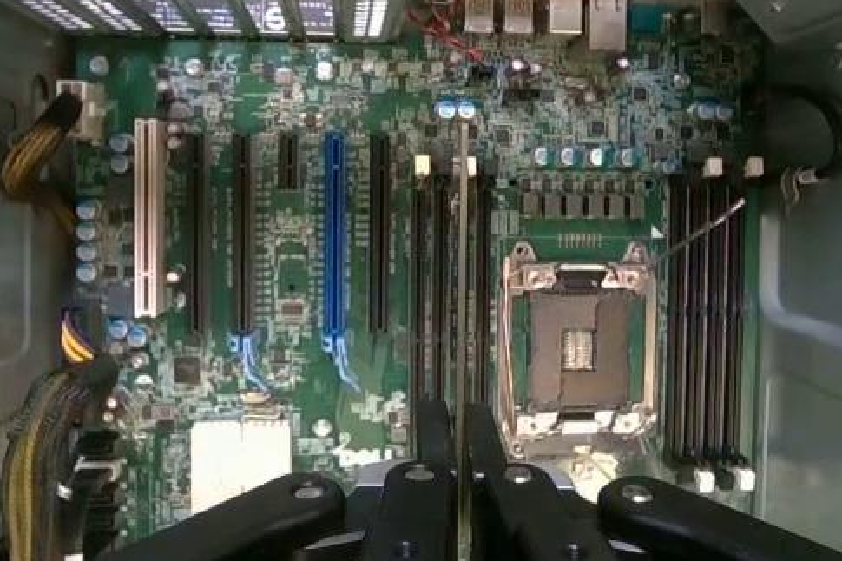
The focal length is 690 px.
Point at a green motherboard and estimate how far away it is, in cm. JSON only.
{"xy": [273, 363], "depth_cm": 31.5}
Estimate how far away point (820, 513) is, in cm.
29.0
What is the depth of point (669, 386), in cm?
32.8
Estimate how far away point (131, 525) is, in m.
0.31
